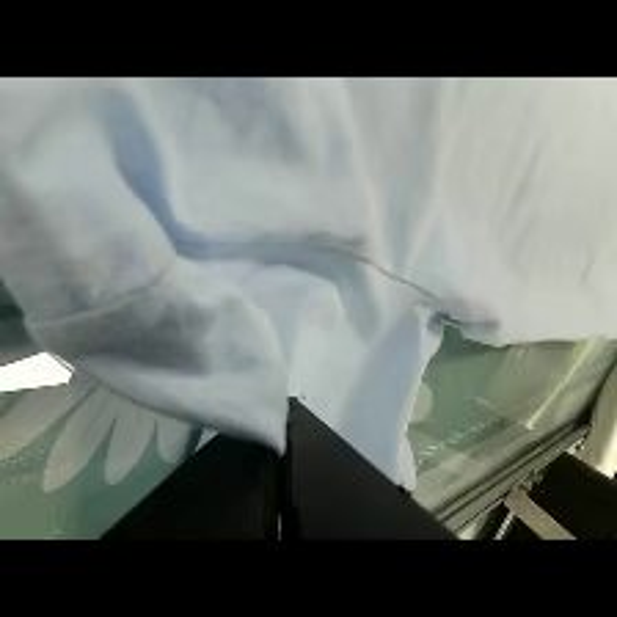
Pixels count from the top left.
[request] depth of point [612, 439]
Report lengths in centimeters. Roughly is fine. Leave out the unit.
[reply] 76
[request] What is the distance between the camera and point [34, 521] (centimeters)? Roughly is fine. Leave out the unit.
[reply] 17
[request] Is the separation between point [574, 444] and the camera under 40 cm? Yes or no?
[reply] No
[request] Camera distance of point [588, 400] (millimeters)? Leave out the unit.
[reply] 716
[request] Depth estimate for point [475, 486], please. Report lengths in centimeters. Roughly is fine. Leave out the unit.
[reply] 53
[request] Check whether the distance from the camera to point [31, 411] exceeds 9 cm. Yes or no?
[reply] Yes
